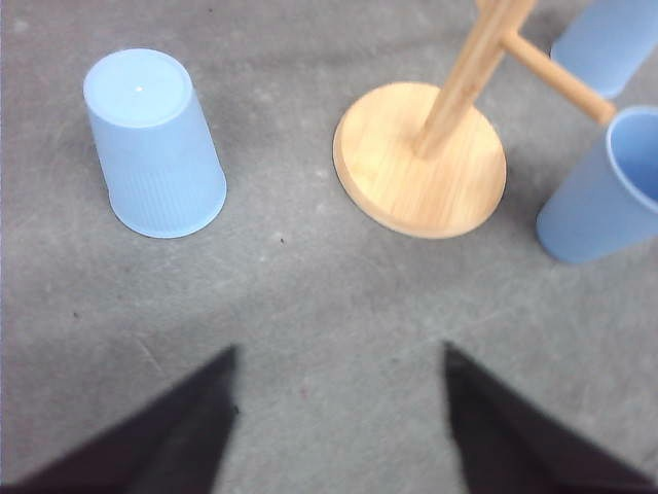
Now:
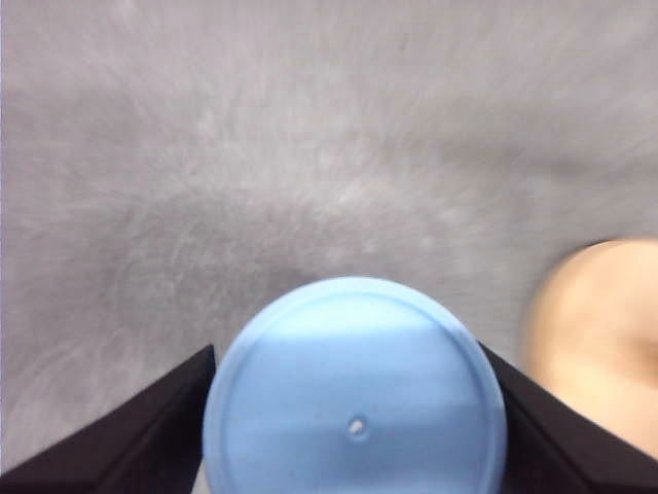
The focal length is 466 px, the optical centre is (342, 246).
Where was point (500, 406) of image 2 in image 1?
moved
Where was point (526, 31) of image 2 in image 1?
out of view
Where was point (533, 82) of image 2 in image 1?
[305, 14]
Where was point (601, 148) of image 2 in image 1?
[360, 43]
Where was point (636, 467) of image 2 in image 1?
on the gripper
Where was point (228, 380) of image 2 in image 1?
moved
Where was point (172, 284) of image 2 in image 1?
[85, 171]
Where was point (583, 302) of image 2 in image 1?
[358, 124]
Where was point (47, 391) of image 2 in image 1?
[17, 243]
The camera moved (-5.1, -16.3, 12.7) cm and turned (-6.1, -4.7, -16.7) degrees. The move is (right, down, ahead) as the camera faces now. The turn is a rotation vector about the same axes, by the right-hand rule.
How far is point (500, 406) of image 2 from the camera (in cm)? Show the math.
Match in image 1: it moved, so can't triangulate
Depth by eye ≈ 9.2 cm
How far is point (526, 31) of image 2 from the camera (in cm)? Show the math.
Match in image 1: out of view, so can't triangulate
Depth by eye ≈ 31.7 cm
